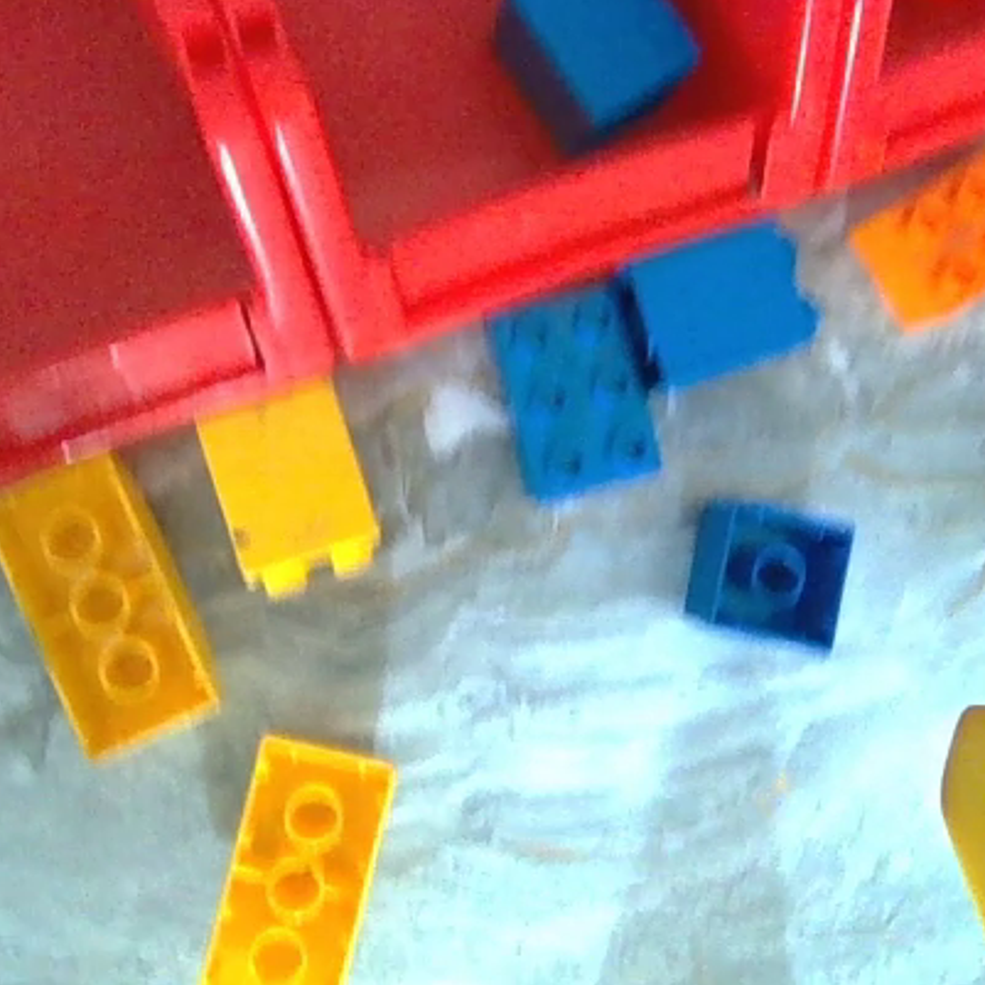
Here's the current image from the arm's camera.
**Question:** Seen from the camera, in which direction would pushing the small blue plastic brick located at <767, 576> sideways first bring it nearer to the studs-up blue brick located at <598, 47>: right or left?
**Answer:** left

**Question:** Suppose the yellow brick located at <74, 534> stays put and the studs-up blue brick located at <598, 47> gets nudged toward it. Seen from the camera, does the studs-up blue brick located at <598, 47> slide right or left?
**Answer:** left

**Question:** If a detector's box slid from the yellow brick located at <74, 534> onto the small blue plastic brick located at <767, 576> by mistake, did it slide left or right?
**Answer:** right

